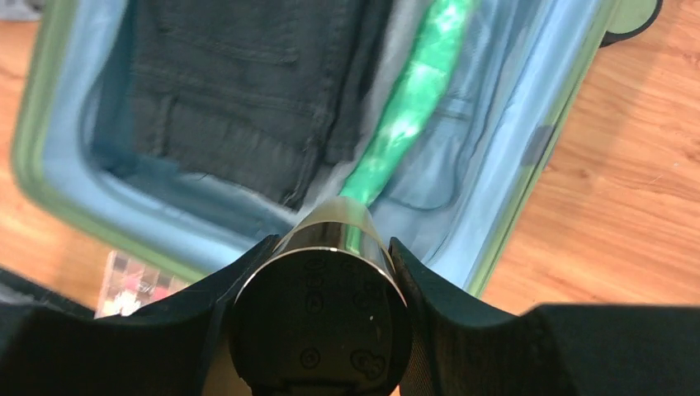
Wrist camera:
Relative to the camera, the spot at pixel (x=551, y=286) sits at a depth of 0.370 m.
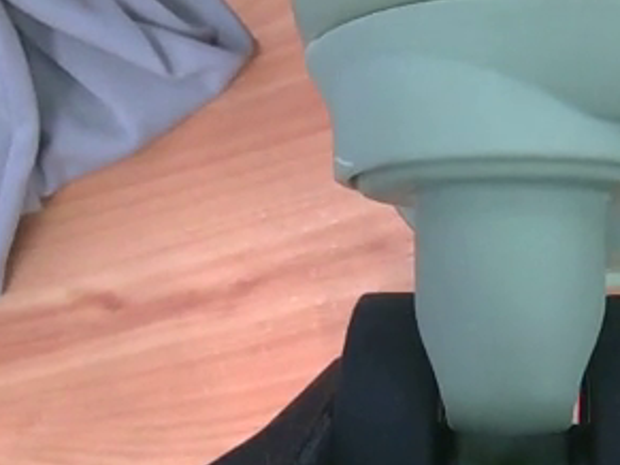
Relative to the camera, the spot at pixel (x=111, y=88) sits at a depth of 0.367 m.
